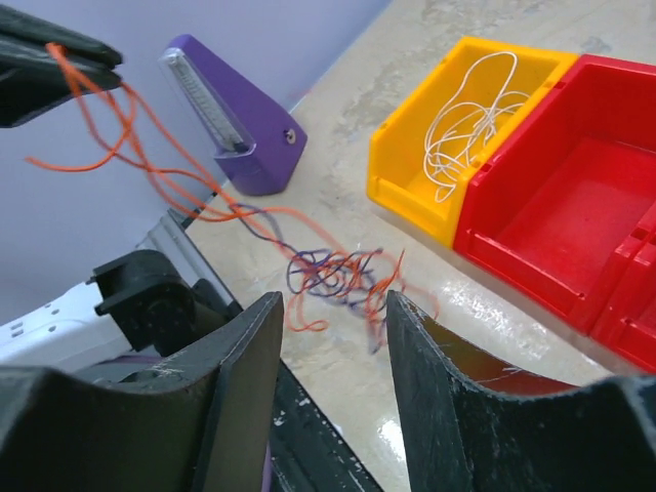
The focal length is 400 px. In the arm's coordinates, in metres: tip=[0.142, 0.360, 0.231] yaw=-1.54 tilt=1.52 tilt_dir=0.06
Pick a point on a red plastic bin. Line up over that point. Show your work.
Red plastic bin: at (559, 214)
Going straight down, the gripper lands at: (478, 422)
Gap right in the image ≈ 0.103 m
Gap up in the image ≈ 0.155 m
Image right, in the arm's axes = (cos(yaw), sin(yaw)) = (cos(-1.54), sin(-1.54)) = (0.031, -1.000)
Image up, in the arm's axes = (-sin(yaw), cos(yaw)) = (1.000, 0.031)
Move = gap right * image right + gap up * image up = 0.103 * (0.031, -1.000) + 0.155 * (1.000, 0.031) = (0.158, -0.098) m
Goal = tip + move = (0.142, 0.360) + (0.158, -0.098) = (0.300, 0.262) m
Length of the move = sqrt(0.158^2 + (-0.098)^2) = 0.186 m
Lined up before the move (within 0.02 m)? 0.186 >= 0.02, so no
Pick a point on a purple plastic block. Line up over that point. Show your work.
Purple plastic block: at (262, 171)
Going straight down, the gripper lands at: (478, 422)
Gap right in the image ≈ -0.196 m
Gap up in the image ≈ 0.319 m
Image right, in the arm's axes = (cos(yaw), sin(yaw)) = (cos(-1.54), sin(-1.54)) = (0.031, -1.000)
Image up, in the arm's axes = (-sin(yaw), cos(yaw)) = (1.000, 0.031)
Move = gap right * image right + gap up * image up = -0.196 * (0.031, -1.000) + 0.319 * (1.000, 0.031) = (0.313, 0.206) m
Goal = tip + move = (0.142, 0.360) + (0.313, 0.206) = (0.455, 0.566) m
Length of the move = sqrt(0.313^2 + 0.206^2) = 0.375 m
Lined up before the move (within 0.02 m)? 0.375 >= 0.02, so no
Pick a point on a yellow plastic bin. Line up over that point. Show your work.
Yellow plastic bin: at (404, 148)
Going straight down, the gripper lands at: (478, 422)
Gap right in the image ≈ -0.008 m
Gap up in the image ≈ 0.255 m
Image right, in the arm's axes = (cos(yaw), sin(yaw)) = (cos(-1.54), sin(-1.54)) = (0.031, -1.000)
Image up, in the arm's axes = (-sin(yaw), cos(yaw)) = (1.000, 0.031)
Move = gap right * image right + gap up * image up = -0.008 * (0.031, -1.000) + 0.255 * (1.000, 0.031) = (0.255, 0.016) m
Goal = tip + move = (0.142, 0.360) + (0.255, 0.016) = (0.397, 0.376) m
Length of the move = sqrt(0.255^2 + 0.016^2) = 0.256 m
Lined up before the move (within 0.02 m)? 0.256 >= 0.02, so no
